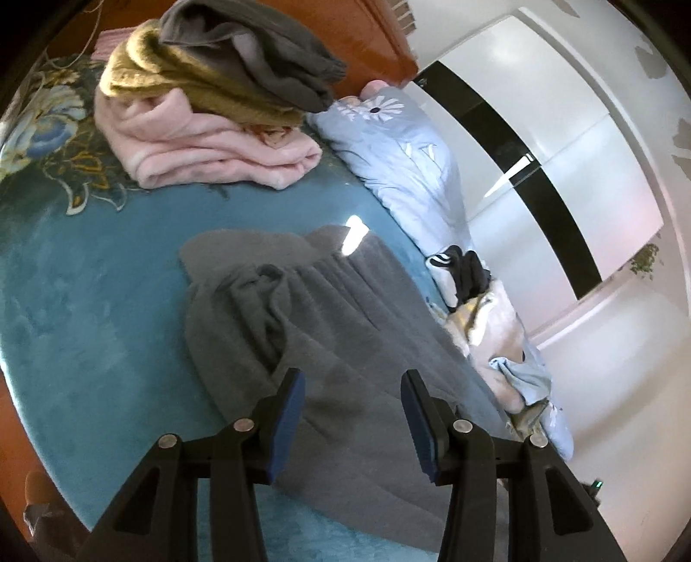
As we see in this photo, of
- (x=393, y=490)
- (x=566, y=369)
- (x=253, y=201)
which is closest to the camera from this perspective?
(x=393, y=490)

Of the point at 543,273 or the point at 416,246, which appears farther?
the point at 543,273

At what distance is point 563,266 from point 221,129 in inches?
85.56

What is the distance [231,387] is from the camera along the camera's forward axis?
5.44 inches

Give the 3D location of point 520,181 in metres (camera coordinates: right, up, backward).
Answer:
(1.185, 0.837, -1.430)

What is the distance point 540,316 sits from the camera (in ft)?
5.66

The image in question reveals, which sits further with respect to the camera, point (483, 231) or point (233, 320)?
point (483, 231)

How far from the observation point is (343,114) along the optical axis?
0.68 metres

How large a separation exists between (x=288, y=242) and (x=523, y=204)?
1888mm

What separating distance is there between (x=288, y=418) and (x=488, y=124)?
6.685ft

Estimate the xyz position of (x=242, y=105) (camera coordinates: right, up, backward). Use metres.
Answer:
(-0.111, 0.202, -0.202)

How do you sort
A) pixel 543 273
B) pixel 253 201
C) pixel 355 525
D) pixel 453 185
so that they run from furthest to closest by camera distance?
pixel 543 273, pixel 453 185, pixel 253 201, pixel 355 525

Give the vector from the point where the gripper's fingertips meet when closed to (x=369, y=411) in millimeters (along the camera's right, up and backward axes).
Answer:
(16, -52, -66)

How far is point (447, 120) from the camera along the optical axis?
145.1 centimetres

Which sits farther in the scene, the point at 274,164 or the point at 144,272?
the point at 274,164

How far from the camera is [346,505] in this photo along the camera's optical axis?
0.14 meters

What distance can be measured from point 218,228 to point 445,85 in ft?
6.60

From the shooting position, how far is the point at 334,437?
0.17 m

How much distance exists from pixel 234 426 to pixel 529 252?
2.08 metres

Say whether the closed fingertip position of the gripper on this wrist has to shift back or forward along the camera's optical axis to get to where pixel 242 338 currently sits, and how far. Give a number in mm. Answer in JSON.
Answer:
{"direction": "forward", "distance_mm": 23}

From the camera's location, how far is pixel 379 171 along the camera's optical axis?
678 millimetres

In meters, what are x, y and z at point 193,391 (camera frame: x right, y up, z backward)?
(-0.094, -0.053, -0.132)

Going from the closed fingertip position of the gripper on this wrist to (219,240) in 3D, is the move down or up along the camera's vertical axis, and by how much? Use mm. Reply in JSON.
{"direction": "up", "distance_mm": 84}

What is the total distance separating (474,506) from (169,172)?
29.1cm

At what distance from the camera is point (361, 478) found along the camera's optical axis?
0.16 m

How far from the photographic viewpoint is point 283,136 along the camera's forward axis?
29.6 centimetres

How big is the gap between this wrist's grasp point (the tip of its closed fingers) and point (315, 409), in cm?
6.3
